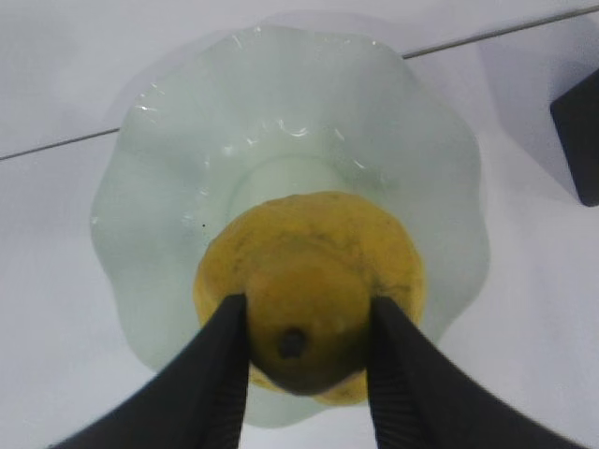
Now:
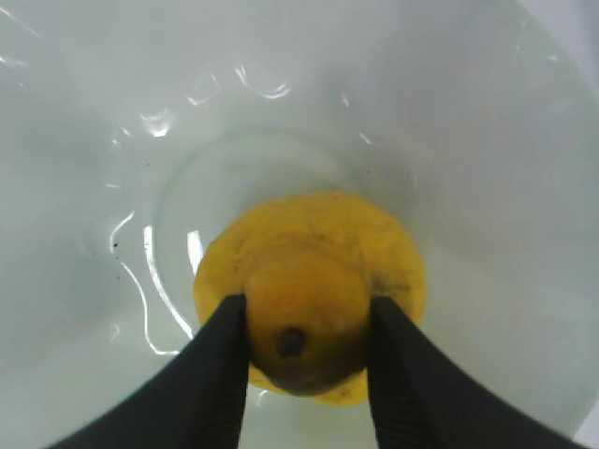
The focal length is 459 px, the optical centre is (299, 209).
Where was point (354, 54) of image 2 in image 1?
[346, 109]
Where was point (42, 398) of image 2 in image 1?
[170, 305]
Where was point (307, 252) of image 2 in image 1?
moved
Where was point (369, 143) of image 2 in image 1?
[357, 162]
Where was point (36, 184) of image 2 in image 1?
[164, 187]
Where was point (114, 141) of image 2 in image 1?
[206, 162]
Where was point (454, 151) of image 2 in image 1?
[407, 165]
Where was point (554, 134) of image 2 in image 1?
[458, 153]
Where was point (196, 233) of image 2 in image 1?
hidden
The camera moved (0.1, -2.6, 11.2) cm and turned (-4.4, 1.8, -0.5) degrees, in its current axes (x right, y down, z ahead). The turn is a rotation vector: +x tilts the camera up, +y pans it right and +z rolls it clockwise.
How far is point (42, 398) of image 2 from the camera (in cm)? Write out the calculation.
In image 1: (170, 305)
Lens distortion: small
Corrected for the turn = (170, 305) rotated by (4.4, -1.8, 0.5) degrees = (155, 268)
Shift in y = 268 - 398 = -130 px
Pixels from centre = 268 - 209 = 59 px
Depth = (focal length × move down - pixels from centre × move ahead) / shift = (459 × (-2.6) - 59 × 11.2) / (-130) = (-1193.4 - 660.8) / (-130) = -1854.2 / (-130) = 14.3 cm
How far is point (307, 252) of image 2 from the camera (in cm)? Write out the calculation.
In image 1: it moved, so can't triangulate
Estimated depth ≈ 11.0 cm
